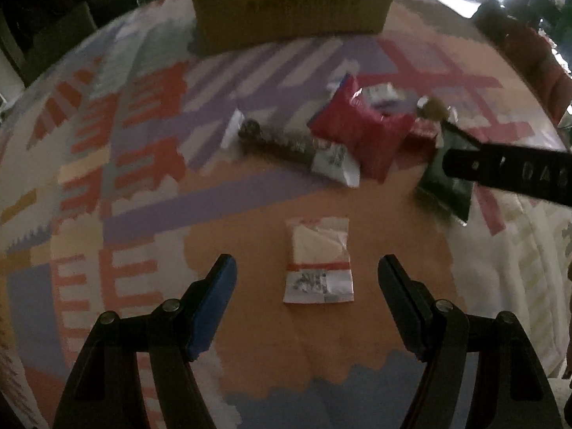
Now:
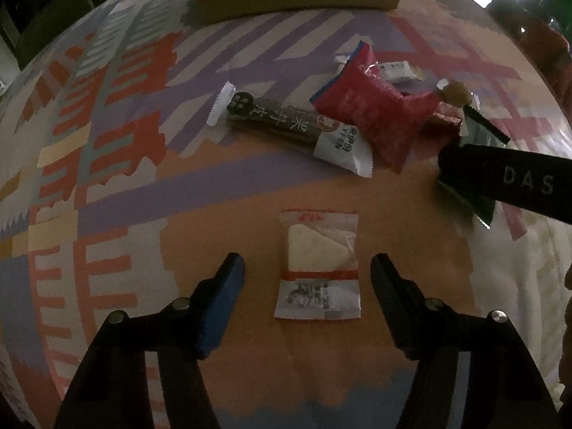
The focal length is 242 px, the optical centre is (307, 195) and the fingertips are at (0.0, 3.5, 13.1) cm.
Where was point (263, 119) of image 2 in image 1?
[268, 142]
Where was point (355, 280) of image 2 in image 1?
[348, 270]
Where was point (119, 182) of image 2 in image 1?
[143, 197]
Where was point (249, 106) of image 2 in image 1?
[256, 131]
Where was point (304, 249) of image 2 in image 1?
[306, 246]
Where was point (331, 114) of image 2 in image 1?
[324, 137]
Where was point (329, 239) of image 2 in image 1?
[326, 238]
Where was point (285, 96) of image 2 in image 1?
[285, 121]
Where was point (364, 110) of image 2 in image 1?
[350, 132]
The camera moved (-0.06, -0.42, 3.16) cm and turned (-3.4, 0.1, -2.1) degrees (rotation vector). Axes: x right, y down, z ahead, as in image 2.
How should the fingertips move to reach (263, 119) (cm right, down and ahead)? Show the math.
Same point in image 1: (268, 142)
Lens distortion: small
With the camera's turn undone = (268, 142) rotated by (3.4, -0.1, 2.1) degrees = (269, 125)
Disparity in x = 269 - 263 = 6 px, too small to triangulate
Depth ~ 13.7 cm
Right of the camera ~ -2.6 cm
Down from the camera ~ -4.6 cm
From the fingertips = (right, down, depth) - fingertips = (-2.6, -4.6, 13.7) - (0.0, 3.5, 13.1) = (-2.6, -8.1, 0.6) cm
Between the fingers? no
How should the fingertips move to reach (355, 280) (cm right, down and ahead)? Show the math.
Same point in image 1: (348, 270)
Lens distortion: small
With the camera's turn undone = (348, 270) rotated by (3.4, -0.1, 2.1) degrees = (344, 256)
Disparity in y = 256 - 280 = -24 px
Pixels from centre = 256 - 195 = 61 px
Depth = (focal length * move down - pixels from centre * move ahead) / disparity = (242 * (-0.42) - 61 * 3.16) / (-24) = (-101.64 - 192.76) / (-24) = -294.4 / (-24) = 12.3 cm
Right of the camera ~ 2.6 cm
Down from the camera ~ 4.6 cm
From the fingertips = (right, down, depth) - fingertips = (2.6, 4.6, 12.3) - (0.0, 3.5, 13.1) = (2.6, 1.1, -0.8) cm
Between the fingers? maybe
